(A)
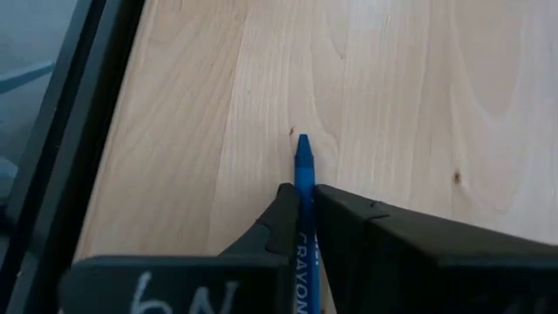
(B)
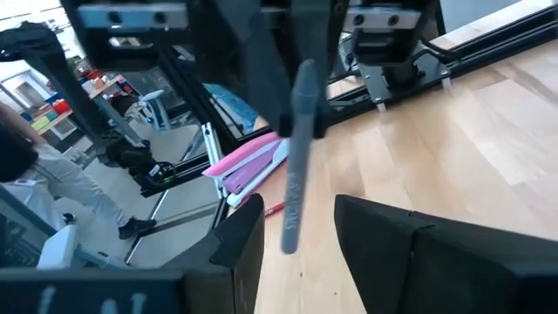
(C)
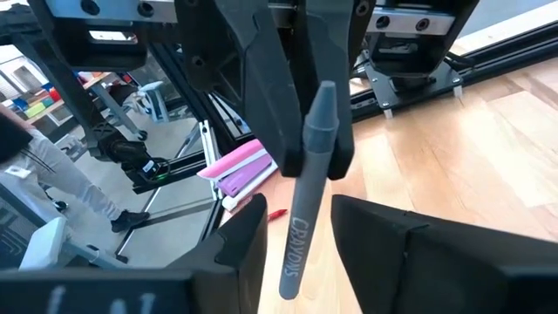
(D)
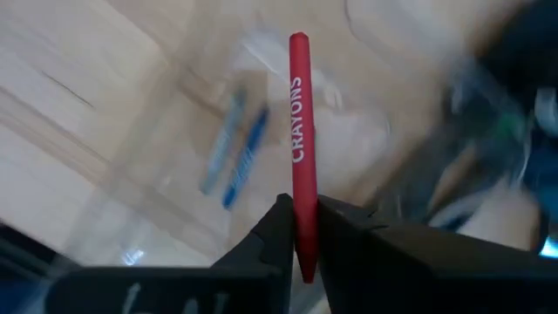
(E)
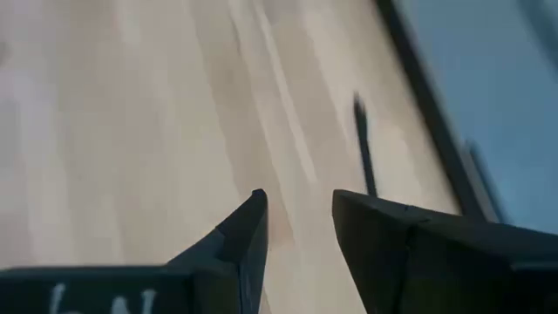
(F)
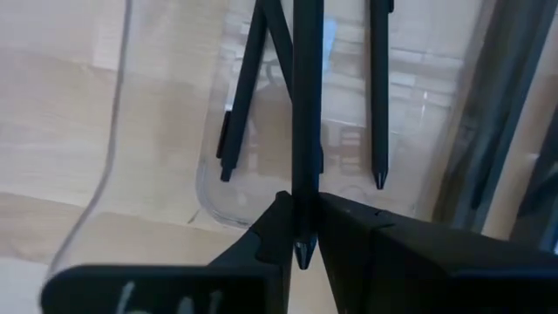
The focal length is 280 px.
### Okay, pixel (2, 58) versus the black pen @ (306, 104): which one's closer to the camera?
The black pen @ (306, 104).

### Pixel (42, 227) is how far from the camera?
Around 19.7 centimetres.

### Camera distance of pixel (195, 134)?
Around 18.3 centimetres.

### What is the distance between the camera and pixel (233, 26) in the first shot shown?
Around 11.3 centimetres.

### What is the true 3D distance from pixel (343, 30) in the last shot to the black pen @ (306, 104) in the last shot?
Around 9.7 centimetres.

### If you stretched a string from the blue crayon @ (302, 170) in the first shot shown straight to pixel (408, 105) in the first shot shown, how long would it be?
Around 4.9 centimetres.

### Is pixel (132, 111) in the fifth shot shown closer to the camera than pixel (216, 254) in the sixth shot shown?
No.

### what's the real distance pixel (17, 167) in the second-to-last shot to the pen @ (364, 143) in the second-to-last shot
Around 42.7 centimetres.

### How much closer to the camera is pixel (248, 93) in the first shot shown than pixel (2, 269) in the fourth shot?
12.2 centimetres.

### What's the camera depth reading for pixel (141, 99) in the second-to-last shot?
Around 36.2 centimetres.

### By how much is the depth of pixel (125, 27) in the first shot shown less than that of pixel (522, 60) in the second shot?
30.8 centimetres.

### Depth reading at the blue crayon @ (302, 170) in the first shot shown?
Around 9.9 centimetres.

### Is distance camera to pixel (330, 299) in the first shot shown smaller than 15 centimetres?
Yes.

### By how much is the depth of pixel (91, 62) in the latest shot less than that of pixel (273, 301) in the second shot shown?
13.8 centimetres.

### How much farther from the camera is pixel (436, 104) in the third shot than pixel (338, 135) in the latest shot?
27.2 centimetres.

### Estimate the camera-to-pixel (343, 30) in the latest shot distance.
Around 16.4 centimetres.

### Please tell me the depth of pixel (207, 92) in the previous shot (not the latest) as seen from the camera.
Around 36.6 centimetres.

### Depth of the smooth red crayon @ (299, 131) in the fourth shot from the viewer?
Around 9.4 centimetres.

